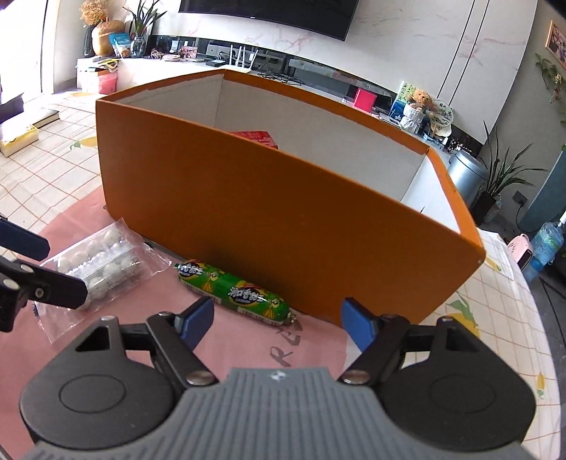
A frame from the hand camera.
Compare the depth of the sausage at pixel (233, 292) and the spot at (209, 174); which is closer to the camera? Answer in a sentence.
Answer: Depth-wise, of the sausage at pixel (233, 292) and the spot at (209, 174), the nearer is the spot at (209, 174).
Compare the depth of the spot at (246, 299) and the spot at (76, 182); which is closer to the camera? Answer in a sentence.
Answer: Depth-wise, of the spot at (246, 299) and the spot at (76, 182), the nearer is the spot at (246, 299).
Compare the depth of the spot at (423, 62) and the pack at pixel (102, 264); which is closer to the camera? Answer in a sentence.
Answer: Depth-wise, of the spot at (423, 62) and the pack at pixel (102, 264), the nearer is the pack at pixel (102, 264).
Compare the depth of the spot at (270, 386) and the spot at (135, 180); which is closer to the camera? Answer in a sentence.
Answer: Depth-wise, of the spot at (270, 386) and the spot at (135, 180), the nearer is the spot at (270, 386).
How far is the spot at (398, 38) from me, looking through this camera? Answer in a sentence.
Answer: The camera is separated from the spot at (398, 38) by 47 inches.
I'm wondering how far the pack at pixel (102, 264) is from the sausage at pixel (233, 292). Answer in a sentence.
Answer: The distance of the sausage at pixel (233, 292) from the pack at pixel (102, 264) is about 4 inches.
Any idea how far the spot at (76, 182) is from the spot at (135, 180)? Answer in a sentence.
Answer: Measured point to point, the spot at (76, 182) and the spot at (135, 180) are 6 inches apart.
